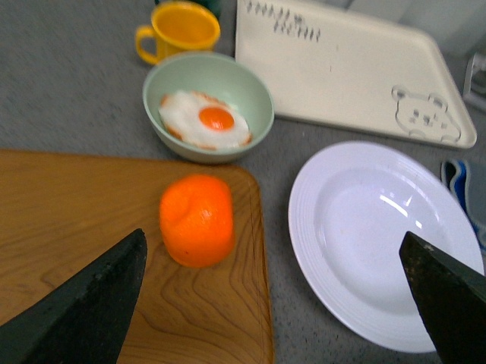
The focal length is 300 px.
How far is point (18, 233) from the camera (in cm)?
24.5
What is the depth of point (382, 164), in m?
0.35
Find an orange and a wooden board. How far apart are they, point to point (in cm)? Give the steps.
Orange: at (196, 204), depth: about 22.3 cm
Wooden board: at (68, 206), depth: about 26.5 cm
Gap in the image plane: about 11.9 cm
Depth gap = 26.5 - 22.3 = 4.2 cm
Straight-line distance = sqrt(gap in the image plane^2 + depth gap^2) = sqrt(11.9^2 + 4.2^2) = 12.6 cm
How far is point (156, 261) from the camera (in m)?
0.26
